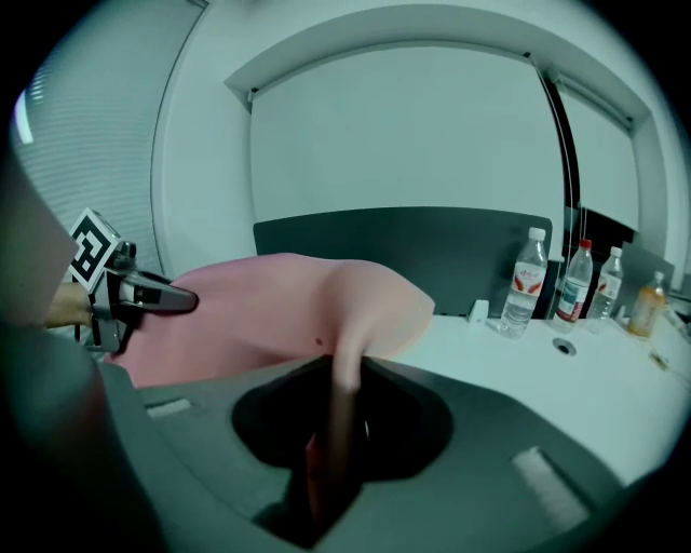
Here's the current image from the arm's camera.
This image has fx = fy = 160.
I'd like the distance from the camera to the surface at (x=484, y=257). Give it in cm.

about 28.8 centimeters

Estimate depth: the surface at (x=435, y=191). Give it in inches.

about 17.4 inches

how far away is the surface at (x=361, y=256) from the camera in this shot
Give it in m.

about 0.386 meters

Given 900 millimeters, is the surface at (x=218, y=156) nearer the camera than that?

yes

